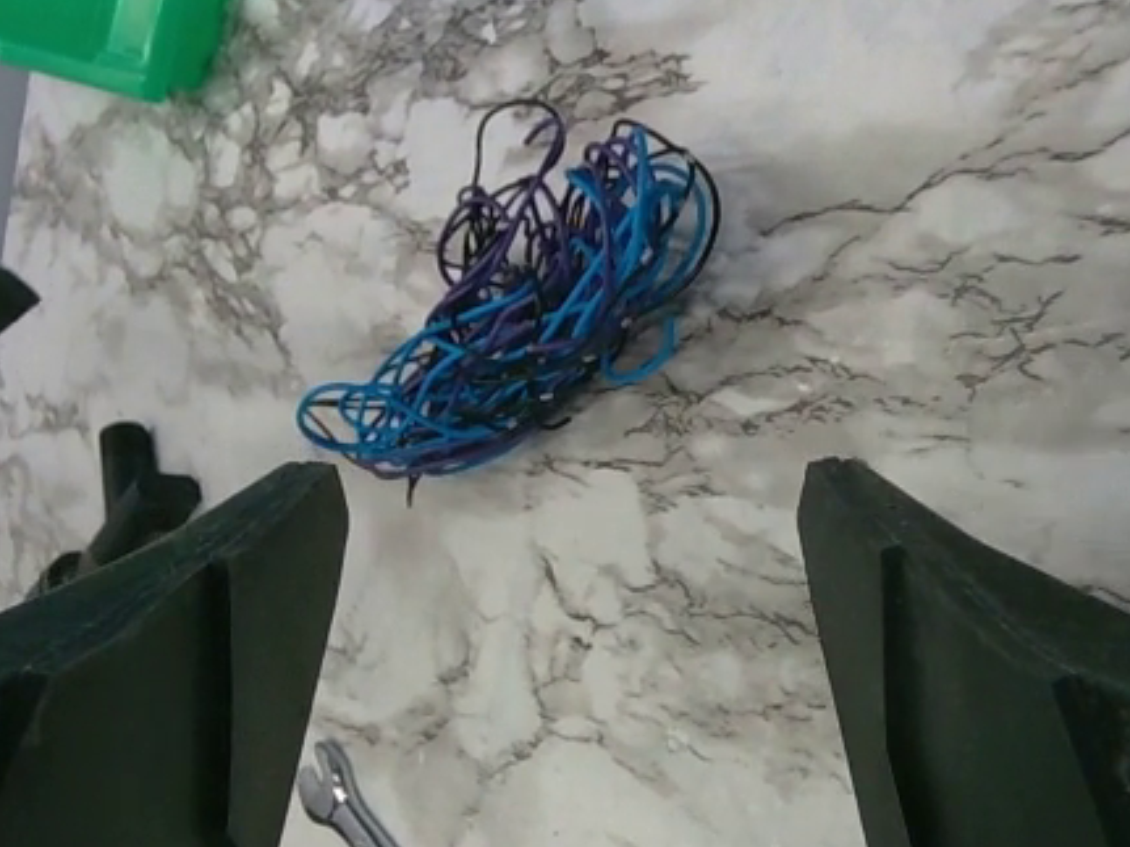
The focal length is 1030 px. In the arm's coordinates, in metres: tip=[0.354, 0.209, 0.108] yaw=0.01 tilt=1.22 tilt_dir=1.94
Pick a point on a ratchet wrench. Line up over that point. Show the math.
Ratchet wrench: at (329, 790)
Where the gripper would land: (891, 507)
Error right in the image: about -0.210 m
Error up in the image: about -0.084 m
Image right, in the arm's axes = (cos(yaw), sin(yaw)) = (cos(0.01), sin(0.01)) = (1.000, 0.010)
Image up, in the arm's axes = (-sin(yaw), cos(yaw)) = (-0.010, 1.000)
Move = error right * image right + error up * image up = -0.210 * (1.000, 0.010) + (-0.084) * (-0.010, 1.000) = (-0.209, -0.086) m
New position = tip + move = (0.354, 0.209) + (-0.209, -0.086) = (0.145, 0.123) m
Length of the move = sqrt((-0.209)^2 + (-0.086)^2) = 0.226 m
Lined up before moving (within 0.02 m)? 0.226 >= 0.02, so no
